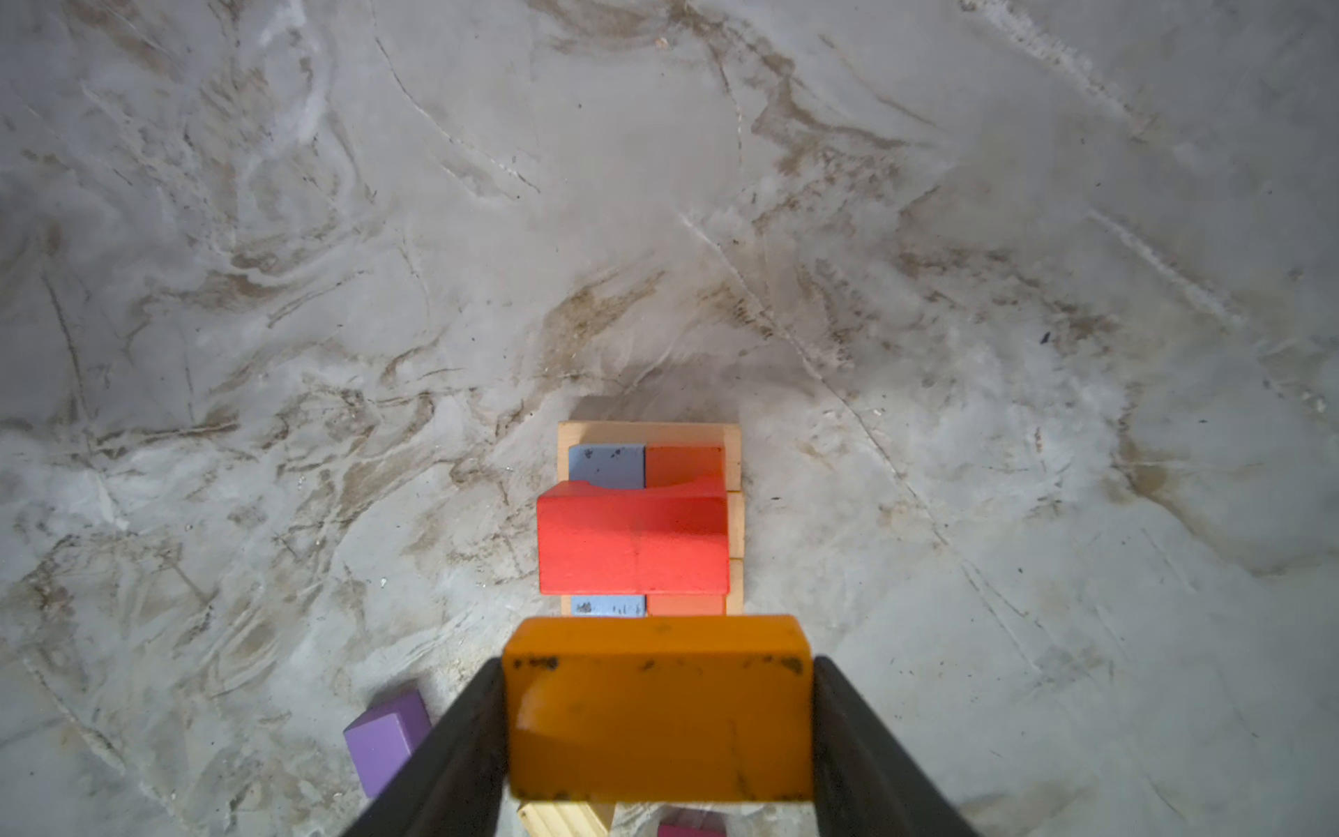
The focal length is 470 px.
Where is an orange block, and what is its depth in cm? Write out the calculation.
Location: (676, 463)
Edge pixels: (644, 465), (723, 465)
Size in the image = 723 - 644 = 79 px
True size ≈ 2.9 cm
Depth = focal length × true size / size in the image = 470 × 2.9 / 79 = 17.3 cm
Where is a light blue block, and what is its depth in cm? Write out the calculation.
Location: (611, 466)
Edge pixels: (569, 466), (644, 466)
Size in the image = 644 - 569 = 75 px
True size ≈ 2.8 cm
Depth = focal length × true size / size in the image = 470 × 2.8 / 75 = 17.5 cm
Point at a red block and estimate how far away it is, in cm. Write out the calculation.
Location: (621, 542)
Edge pixels: (538, 540), (727, 535)
Size in the image = √((727 - 538)² + (540 - 535)²) = 189 px
True size ≈ 5.7 cm
Depth = focal length × true size / size in the image = 470 × 5.7 / 189 = 14.2 cm
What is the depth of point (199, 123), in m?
0.22
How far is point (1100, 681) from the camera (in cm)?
18.7
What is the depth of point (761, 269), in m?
0.20
